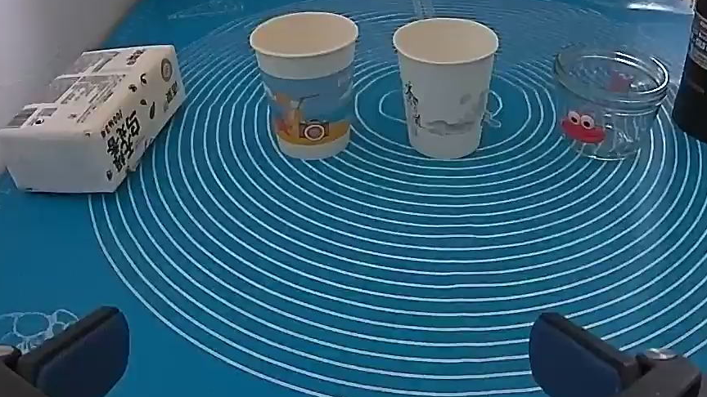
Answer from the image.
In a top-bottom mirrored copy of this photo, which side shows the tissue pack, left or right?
left
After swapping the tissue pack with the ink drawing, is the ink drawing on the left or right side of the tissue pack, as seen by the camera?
left
